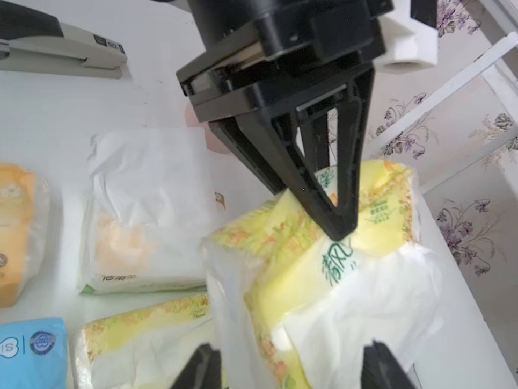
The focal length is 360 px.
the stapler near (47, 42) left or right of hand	left
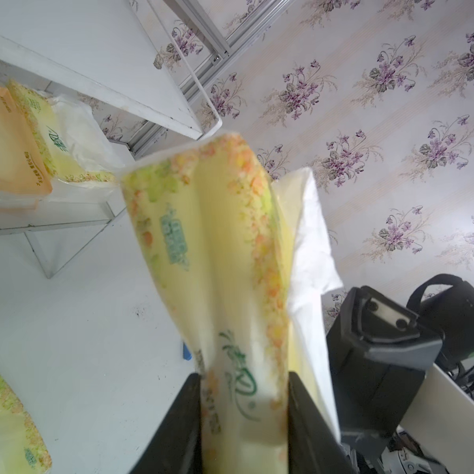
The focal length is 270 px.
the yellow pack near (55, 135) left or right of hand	left
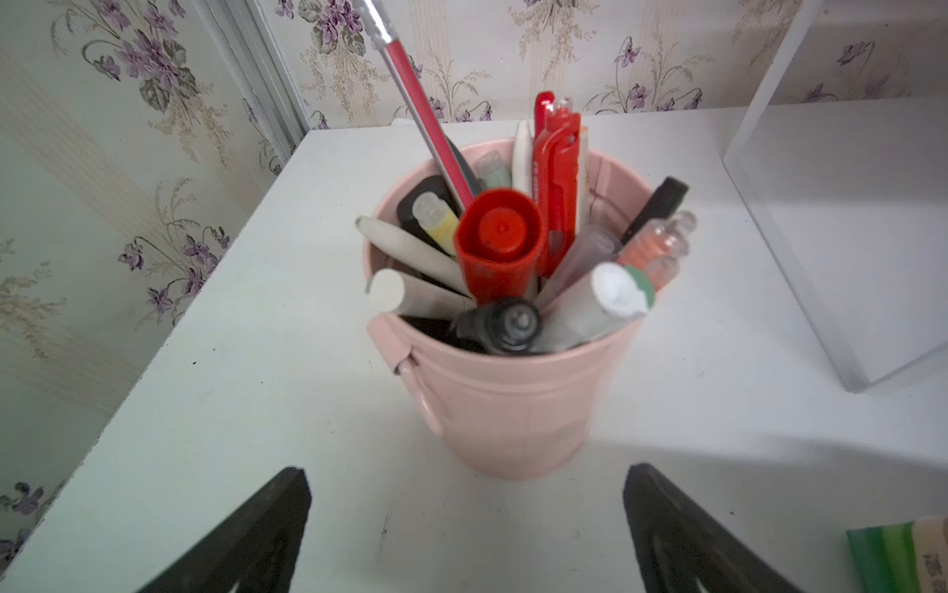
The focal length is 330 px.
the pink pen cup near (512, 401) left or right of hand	right
